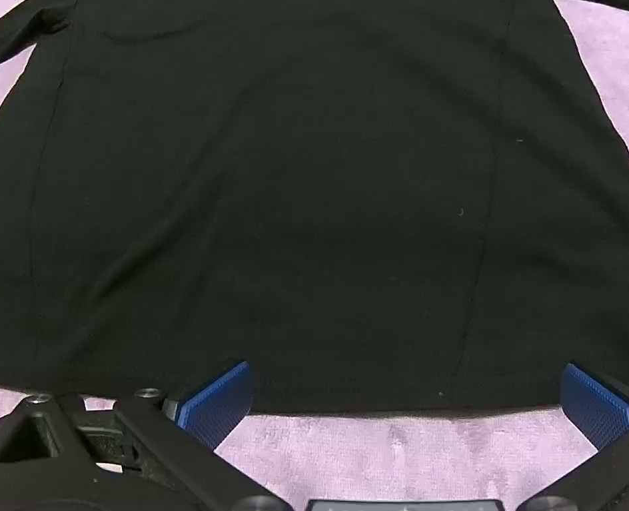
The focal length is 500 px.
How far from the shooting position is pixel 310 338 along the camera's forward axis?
23.5cm

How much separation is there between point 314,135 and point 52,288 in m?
0.181

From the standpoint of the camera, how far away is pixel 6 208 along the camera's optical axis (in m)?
0.300

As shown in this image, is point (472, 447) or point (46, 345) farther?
point (46, 345)

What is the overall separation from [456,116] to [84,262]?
231mm

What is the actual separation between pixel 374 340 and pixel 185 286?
0.336 feet

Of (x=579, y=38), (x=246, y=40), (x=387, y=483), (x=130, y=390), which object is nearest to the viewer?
(x=387, y=483)

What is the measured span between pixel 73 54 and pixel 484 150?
33.7 centimetres

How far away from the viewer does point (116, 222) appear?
277mm

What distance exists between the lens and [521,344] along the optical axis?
213mm

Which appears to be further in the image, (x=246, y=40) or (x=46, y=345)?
(x=246, y=40)

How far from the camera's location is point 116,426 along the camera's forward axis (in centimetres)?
8.4

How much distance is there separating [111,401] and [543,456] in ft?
0.721

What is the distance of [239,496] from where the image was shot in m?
0.060

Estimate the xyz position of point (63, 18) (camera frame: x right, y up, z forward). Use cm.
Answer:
(-24.6, 21.5, 38.7)

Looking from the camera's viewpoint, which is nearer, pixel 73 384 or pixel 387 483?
pixel 387 483

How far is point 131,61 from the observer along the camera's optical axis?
0.338 m

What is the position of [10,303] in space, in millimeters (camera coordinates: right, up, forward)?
(-197, -30, 273)

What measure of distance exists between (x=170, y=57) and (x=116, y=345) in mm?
204

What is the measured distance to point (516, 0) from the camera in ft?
0.972

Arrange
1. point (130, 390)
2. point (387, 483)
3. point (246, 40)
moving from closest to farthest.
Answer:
point (387, 483)
point (130, 390)
point (246, 40)

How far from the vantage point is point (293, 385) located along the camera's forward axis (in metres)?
0.228

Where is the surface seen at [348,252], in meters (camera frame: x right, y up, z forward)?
(0.017, 0.002, 0.244)
